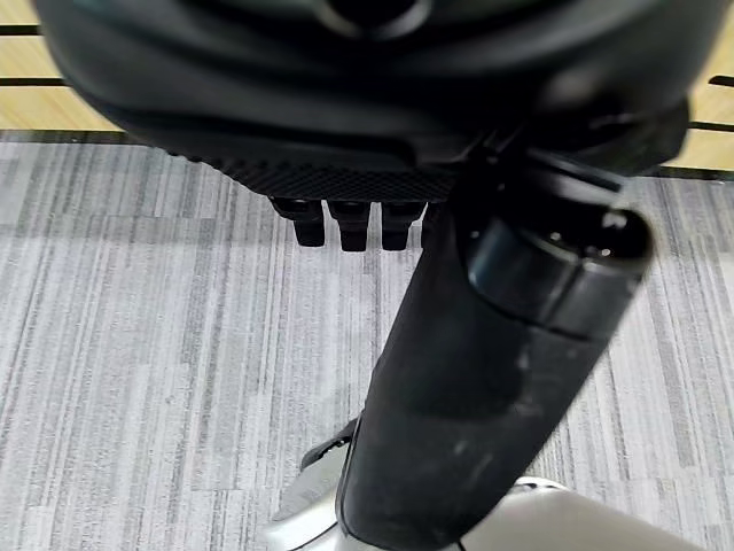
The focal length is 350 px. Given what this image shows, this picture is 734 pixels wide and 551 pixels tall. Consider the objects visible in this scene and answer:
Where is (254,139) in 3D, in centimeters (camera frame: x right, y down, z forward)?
(-2.2, -2.5, 5.8)

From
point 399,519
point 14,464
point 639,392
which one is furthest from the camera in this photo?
point 639,392

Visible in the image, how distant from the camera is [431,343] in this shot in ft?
0.231

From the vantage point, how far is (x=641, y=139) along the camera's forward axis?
5.3 cm

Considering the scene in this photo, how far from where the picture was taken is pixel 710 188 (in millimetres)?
812

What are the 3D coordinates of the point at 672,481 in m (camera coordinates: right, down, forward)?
(0.524, 0.350, 0.632)

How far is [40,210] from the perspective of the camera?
0.658 metres

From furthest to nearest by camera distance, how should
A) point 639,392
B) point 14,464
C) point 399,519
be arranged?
point 639,392 → point 14,464 → point 399,519

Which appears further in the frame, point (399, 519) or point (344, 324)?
point (344, 324)

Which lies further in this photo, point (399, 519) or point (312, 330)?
point (312, 330)

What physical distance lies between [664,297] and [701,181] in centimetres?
32.3

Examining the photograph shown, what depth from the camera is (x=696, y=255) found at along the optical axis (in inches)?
30.09

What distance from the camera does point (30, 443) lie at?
0.551 metres

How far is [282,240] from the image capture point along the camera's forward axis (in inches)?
26.85

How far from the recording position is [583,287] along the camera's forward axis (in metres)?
0.052

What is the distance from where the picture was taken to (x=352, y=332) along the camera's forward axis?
64.5cm

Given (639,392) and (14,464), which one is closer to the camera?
(14,464)

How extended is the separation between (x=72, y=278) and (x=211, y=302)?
253 mm

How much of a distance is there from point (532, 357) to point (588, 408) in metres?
0.723

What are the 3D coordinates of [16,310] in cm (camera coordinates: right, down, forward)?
(-65.2, 3.7, 60.5)

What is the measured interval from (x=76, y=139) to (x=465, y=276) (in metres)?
0.958

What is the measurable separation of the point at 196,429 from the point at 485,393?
2.126 feet

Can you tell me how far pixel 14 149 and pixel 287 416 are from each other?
774 mm
